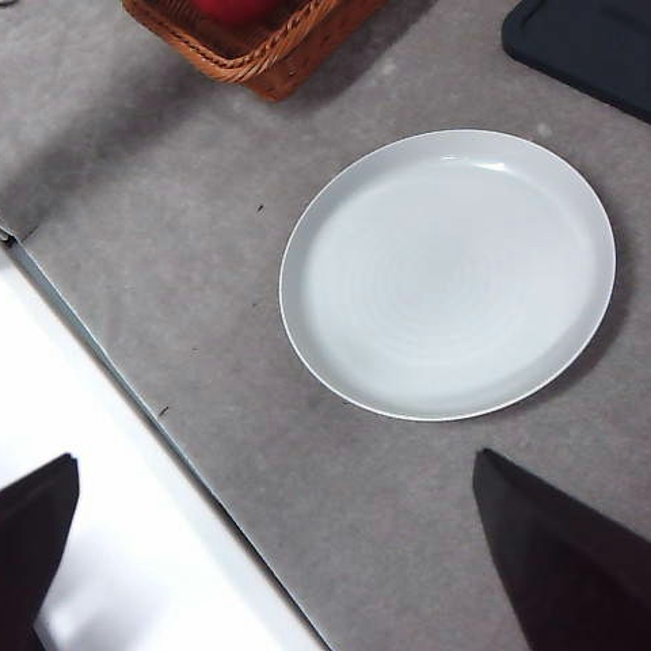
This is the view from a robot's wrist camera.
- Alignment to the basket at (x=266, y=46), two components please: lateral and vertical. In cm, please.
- Shift it 0.7 centimetres left and 9.6 centimetres up.
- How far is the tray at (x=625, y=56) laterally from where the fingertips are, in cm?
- Approximately 21.1 centimetres right.
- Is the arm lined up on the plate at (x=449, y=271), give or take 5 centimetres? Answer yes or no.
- No.
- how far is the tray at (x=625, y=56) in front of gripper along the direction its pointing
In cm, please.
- 30.0 centimetres from the fingertips.
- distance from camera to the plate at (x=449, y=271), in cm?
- 36.1 centimetres from the camera.
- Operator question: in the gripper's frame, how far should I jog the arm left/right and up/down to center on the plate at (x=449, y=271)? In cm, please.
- It's 10.2 centimetres right and 3.0 centimetres down in the gripper's frame.
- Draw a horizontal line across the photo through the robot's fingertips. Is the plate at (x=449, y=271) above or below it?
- The plate at (x=449, y=271) appears above the robot's fingertips in the photo.
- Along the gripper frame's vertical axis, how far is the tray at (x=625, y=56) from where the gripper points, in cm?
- You need 8.9 centimetres up.
